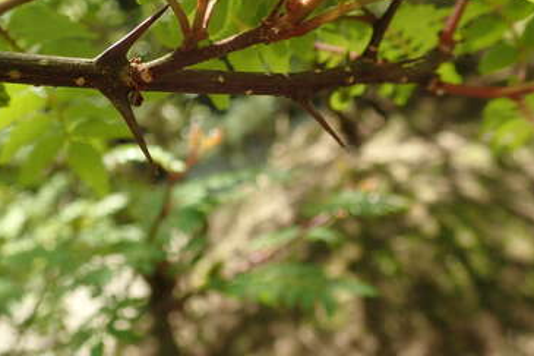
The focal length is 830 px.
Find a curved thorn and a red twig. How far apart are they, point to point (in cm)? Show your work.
Curved thorn: at (129, 120), depth ~ 12.7 cm
Red twig: at (452, 25), depth ~ 17.4 cm
Offset in the image plane ~ 6.6 cm
Depth offset = 17.4 - 12.7 = 4.7 cm
Total distance = sqrt(offset in the image plane**2 + depth offset**2) = sqrt(6.6**2 + 4.7**2) = 8.1 cm
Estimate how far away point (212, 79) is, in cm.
12.9
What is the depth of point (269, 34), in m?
0.127
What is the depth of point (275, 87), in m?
0.135
